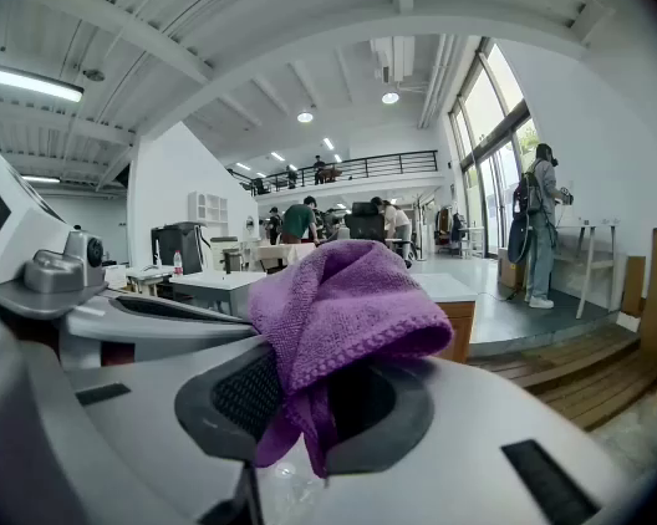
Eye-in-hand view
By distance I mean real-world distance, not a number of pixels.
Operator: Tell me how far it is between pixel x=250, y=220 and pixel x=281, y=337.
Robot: 19.4 feet
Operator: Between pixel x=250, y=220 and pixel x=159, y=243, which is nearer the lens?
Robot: Pixel x=159, y=243
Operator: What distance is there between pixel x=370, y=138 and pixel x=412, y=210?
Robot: 9.4 feet
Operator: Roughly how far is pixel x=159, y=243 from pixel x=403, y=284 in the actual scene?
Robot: 10.3 feet
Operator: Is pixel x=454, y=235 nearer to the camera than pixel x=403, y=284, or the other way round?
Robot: Pixel x=403, y=284
